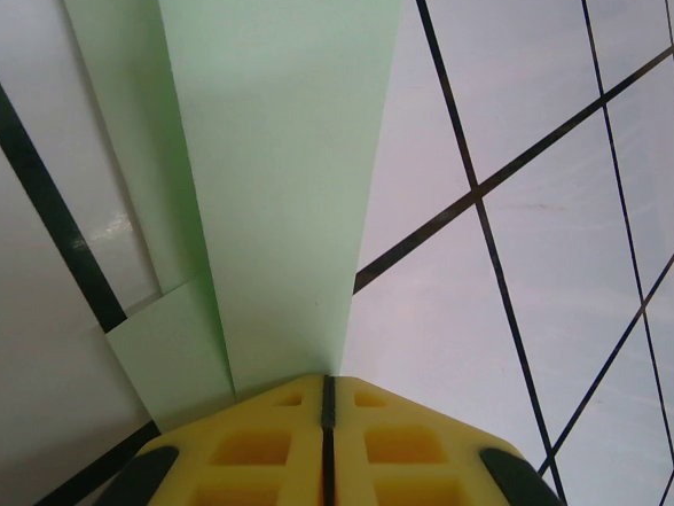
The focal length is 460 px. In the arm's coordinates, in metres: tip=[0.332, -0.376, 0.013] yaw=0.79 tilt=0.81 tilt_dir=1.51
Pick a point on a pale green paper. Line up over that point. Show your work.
Pale green paper: pixel (280, 162)
Where the gripper would land: (316, 393)
Offset right in the picture: about -0.018 m
Offset up in the picture: about 0.045 m
Picture right, in the arm's axes = (cos(yaw), sin(yaw)) = (cos(0.79), sin(0.79)) = (0.704, 0.710)
Picture up, in the arm's axes = (-sin(yaw), cos(yaw)) = (-0.710, 0.704)
Move = offset right * picture right + offset up * picture up = -0.018 * (0.704, 0.710) + 0.045 * (-0.710, 0.704) = (-0.045, 0.019) m
Goal = tip + move = (0.332, -0.376) + (-0.045, 0.019) = (0.287, -0.357) m
Length of the move = sqrt((-0.045)^2 + 0.019^2) = 0.049 m
Lined up to begin with (within 0.02 m)? 0.049 >= 0.02, so no
